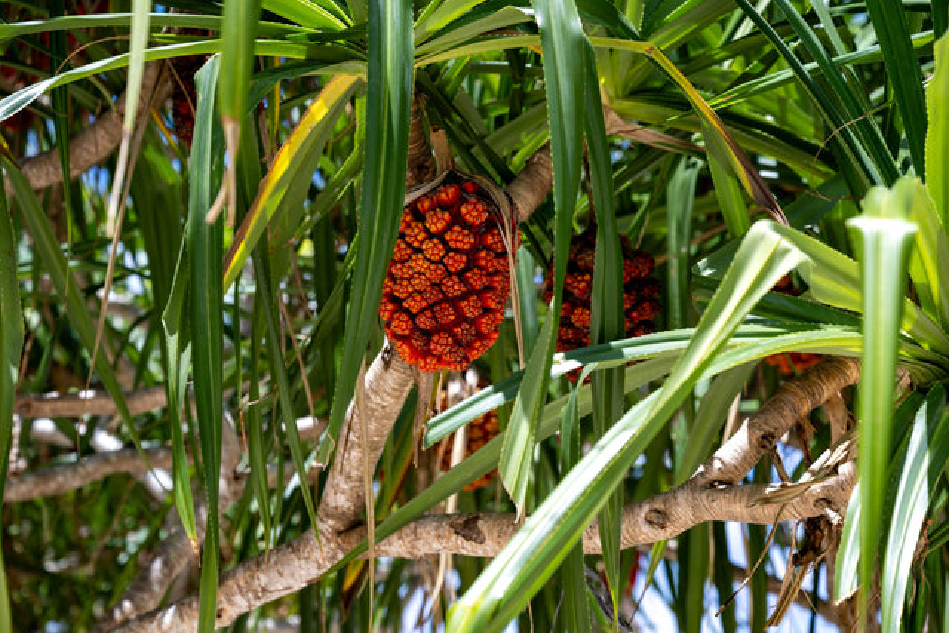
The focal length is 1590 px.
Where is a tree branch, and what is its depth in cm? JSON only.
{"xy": [776, 420], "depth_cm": 170.6}
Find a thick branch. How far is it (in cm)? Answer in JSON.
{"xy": [355, 443], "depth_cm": 183.6}
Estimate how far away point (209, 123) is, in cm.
131.1
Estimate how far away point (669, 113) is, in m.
1.688
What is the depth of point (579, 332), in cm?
167.4
